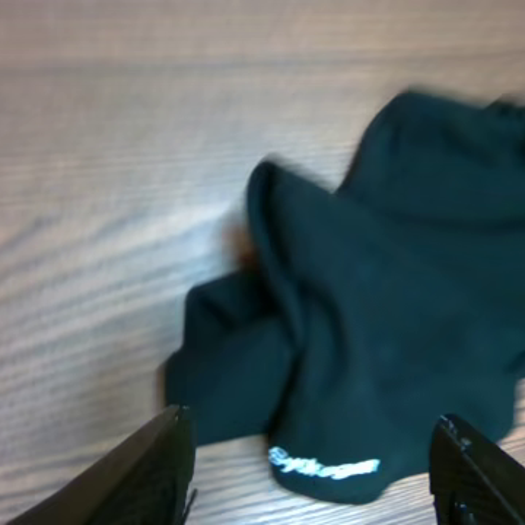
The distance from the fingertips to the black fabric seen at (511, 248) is 10.1 in.
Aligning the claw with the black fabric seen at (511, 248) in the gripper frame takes 5.0 in to the right and 2.2 in down.
